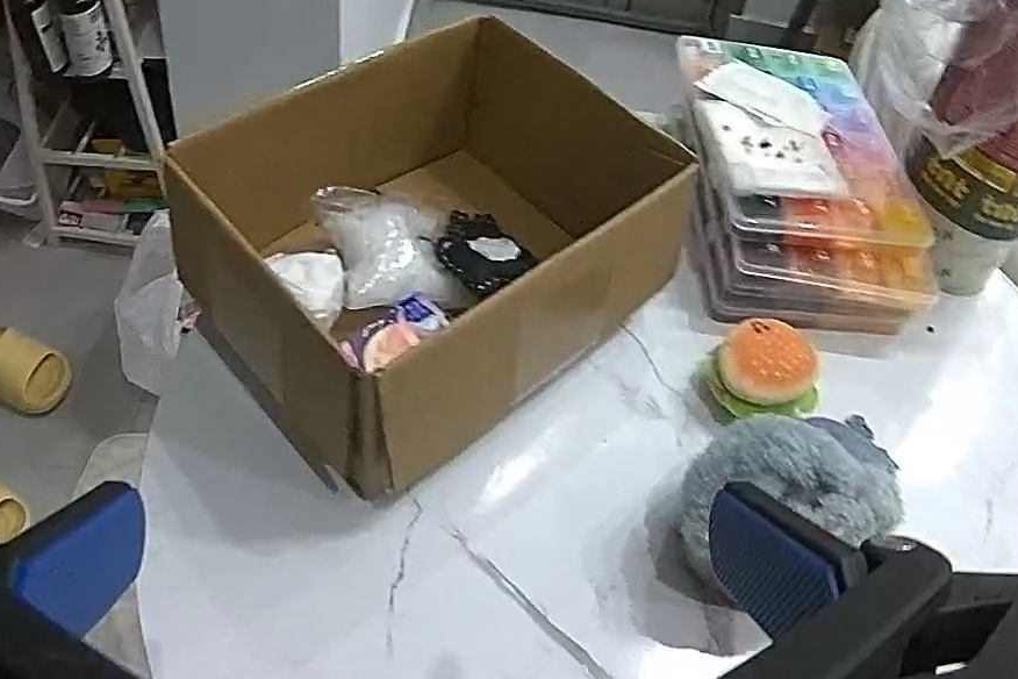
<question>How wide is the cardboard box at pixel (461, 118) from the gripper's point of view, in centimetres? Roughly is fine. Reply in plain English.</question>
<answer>The physical width of the cardboard box at pixel (461, 118) comes out to 22 centimetres.</answer>
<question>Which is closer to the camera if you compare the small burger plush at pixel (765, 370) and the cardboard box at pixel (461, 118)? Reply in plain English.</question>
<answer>Out of the small burger plush at pixel (765, 370) and the cardboard box at pixel (461, 118), closest to the camera is the small burger plush.</answer>
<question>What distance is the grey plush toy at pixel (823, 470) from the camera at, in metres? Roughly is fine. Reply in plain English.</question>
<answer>The camera sees the grey plush toy at pixel (823, 470) at a depth of 0.32 metres.</answer>
